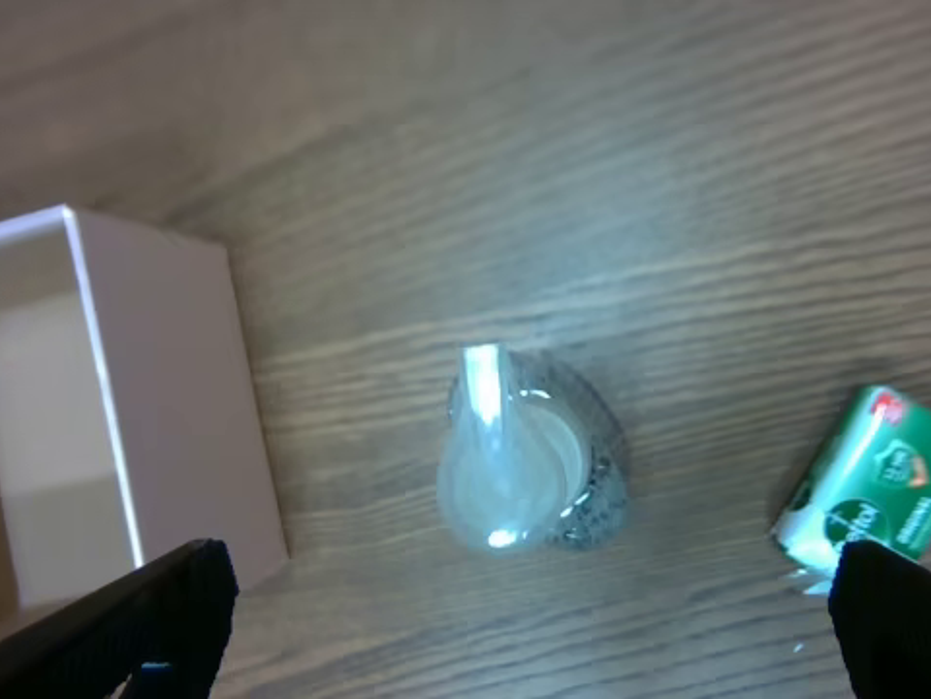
how much do we shift the wrist sideways to center the fingers on the box at 88,453
I need it in centimeters.
My estimate is 26.3 cm left.
How far forward, along the gripper's axis, is the box at 88,453 from the tips of the jaws, in centimeters?
About 24.0 cm.
